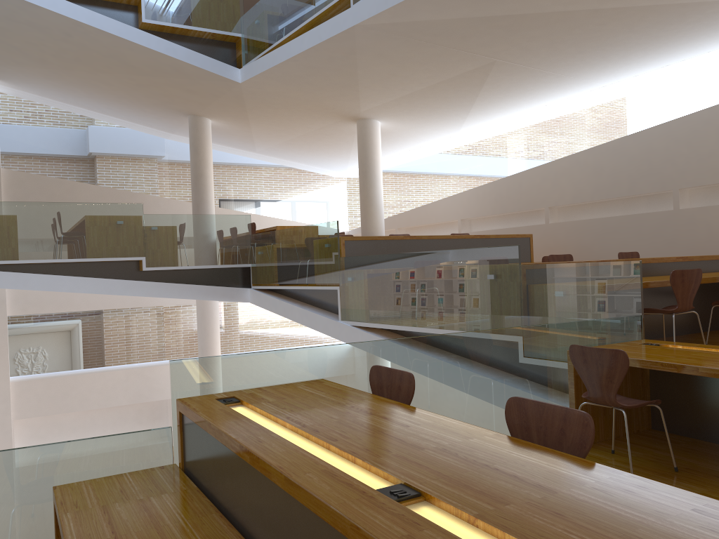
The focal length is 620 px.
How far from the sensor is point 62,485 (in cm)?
269

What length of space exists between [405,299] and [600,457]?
10.1 ft

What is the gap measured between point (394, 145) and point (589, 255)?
5.08m

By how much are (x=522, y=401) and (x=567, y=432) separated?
22 centimetres

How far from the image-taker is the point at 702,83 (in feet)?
25.4

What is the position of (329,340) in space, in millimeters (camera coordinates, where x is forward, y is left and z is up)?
(15583, 747, -1784)

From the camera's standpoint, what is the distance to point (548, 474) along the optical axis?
166 centimetres

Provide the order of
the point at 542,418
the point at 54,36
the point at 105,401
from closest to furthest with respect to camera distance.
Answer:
the point at 542,418, the point at 54,36, the point at 105,401

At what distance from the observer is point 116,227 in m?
8.73

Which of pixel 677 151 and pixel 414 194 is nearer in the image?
pixel 677 151

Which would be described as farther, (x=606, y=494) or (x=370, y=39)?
(x=370, y=39)

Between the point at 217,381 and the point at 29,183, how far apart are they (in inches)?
433

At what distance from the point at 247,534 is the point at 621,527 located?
1.26 m

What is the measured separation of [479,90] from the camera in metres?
9.12

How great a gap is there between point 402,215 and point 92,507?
11.4 metres

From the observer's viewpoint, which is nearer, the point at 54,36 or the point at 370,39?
the point at 370,39

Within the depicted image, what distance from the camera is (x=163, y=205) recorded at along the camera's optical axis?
13408 millimetres

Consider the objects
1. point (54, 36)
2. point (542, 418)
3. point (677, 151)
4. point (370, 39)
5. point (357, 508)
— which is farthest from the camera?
point (54, 36)

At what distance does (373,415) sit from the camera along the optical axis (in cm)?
240

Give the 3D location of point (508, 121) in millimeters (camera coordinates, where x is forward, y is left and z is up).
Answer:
(10724, -2570, 2558)

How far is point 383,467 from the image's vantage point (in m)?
1.77

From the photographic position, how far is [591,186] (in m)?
9.11

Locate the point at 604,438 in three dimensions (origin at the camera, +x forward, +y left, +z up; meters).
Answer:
(4.00, -1.57, -1.09)
